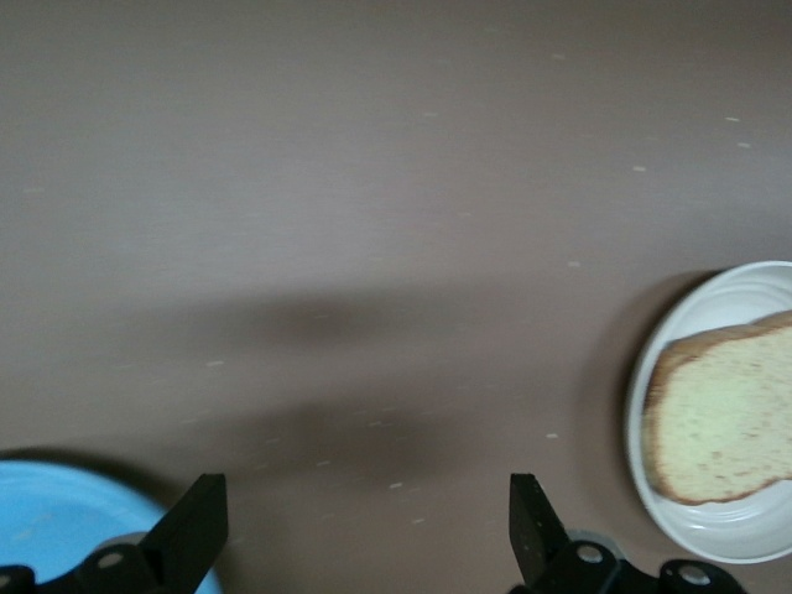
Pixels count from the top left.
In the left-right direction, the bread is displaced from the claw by two hundred seventeen millimetres to the right.
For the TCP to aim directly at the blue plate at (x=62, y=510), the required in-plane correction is one hundred fifty-eight millimetres to the left and forty-seven millimetres down.
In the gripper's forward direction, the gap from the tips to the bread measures one hundred forty-five millimetres.
